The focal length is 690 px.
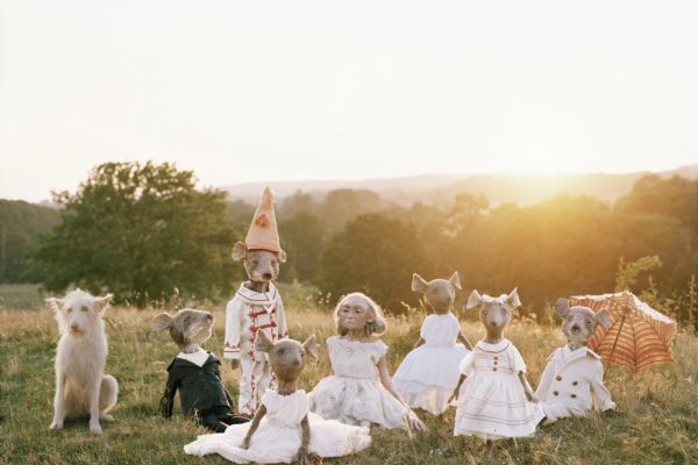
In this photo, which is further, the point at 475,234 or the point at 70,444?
the point at 475,234

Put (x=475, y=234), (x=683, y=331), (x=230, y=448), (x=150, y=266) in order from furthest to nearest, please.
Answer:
1. (x=475, y=234)
2. (x=150, y=266)
3. (x=683, y=331)
4. (x=230, y=448)

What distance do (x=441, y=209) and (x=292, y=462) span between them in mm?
57286

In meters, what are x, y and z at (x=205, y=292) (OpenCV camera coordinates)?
(-6.34, 2.64, 30.42)

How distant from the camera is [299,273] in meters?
54.1

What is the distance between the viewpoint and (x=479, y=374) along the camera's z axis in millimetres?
6801

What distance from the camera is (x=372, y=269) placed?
34.7 meters

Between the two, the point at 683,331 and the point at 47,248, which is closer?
the point at 683,331

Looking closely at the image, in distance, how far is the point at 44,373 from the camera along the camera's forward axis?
1059cm

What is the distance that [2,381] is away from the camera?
10.2m

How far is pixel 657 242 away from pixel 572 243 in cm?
414

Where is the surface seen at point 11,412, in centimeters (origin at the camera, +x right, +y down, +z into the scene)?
(-420, 223, 856)

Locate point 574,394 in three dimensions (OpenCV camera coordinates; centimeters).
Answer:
(259, 187, 794)

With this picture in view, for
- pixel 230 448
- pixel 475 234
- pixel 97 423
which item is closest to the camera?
pixel 230 448

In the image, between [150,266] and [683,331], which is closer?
[683,331]

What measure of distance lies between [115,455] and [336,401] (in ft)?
7.82

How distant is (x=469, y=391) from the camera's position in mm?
6770

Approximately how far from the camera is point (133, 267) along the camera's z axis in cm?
2969

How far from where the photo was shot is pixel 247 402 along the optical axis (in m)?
8.11

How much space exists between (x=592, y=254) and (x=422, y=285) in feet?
96.4

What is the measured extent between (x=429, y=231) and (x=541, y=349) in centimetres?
4212

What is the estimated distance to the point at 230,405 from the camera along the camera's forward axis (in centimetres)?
813

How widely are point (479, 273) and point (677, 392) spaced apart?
110ft
